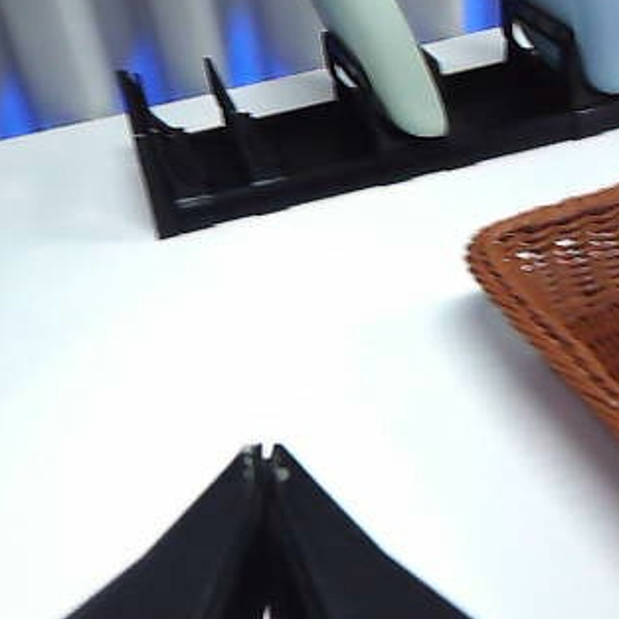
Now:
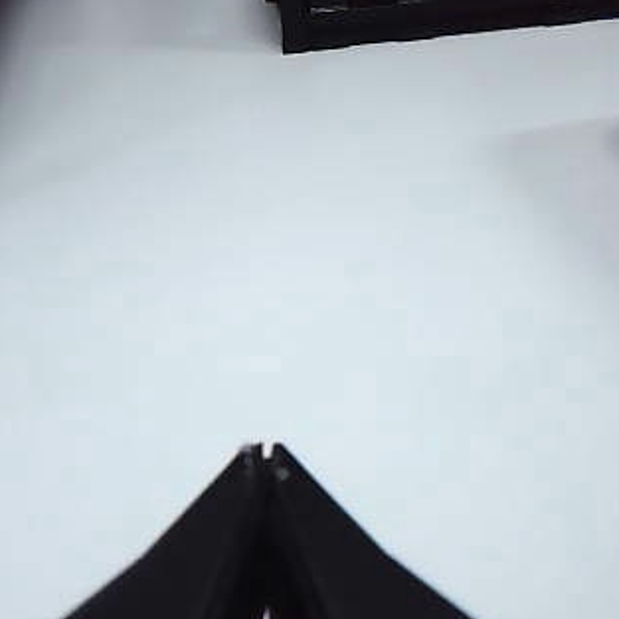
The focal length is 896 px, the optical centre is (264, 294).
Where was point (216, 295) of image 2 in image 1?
[108, 541]
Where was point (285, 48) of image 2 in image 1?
[158, 234]
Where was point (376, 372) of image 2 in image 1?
hidden
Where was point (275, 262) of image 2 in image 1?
[157, 496]
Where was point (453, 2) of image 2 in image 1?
[301, 176]
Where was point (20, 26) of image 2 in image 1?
out of view
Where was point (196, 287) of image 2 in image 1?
[91, 534]
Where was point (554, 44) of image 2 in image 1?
[391, 207]
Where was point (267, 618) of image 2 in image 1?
on the gripper
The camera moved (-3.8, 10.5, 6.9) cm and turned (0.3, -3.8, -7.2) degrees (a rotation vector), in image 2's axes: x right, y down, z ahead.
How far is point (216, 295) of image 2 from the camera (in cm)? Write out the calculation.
Same point in image 1: (108, 541)
Lens distortion: small
With the camera's turn undone = (108, 541) rotated by (-0.3, 3.8, 7.2) degrees = (139, 526)
Shift in y = 526 − 295 = 231 px
Pixels from centre = 526 − 294 = 232 px
Depth = (focal length × move down − pixels from centre × move ahead) / shift = (896 × 10.5 − 232 × 6.9) / 231 = (9408 − 1600.8) / 231 = 7807.2 / 231 = 33.8 cm
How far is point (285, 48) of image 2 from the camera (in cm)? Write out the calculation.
Same point in image 1: (158, 234)
Lens distortion: small
With the camera's turn undone = (158, 234) rotated by (-0.3, 3.8, 7.2) degrees = (226, 230)
Shift in y = 230 − 48 = 182 px
Pixels from centre = 230 − 294 = -64 px
Depth = (focal length × move down − pixels from centre × move ahead) / shift = (896 × 10.5 − (-64) × 6.9) / 182 = (9408 − (-441.6)) / 182 = 9849.6 / 182 = 54.1 cm
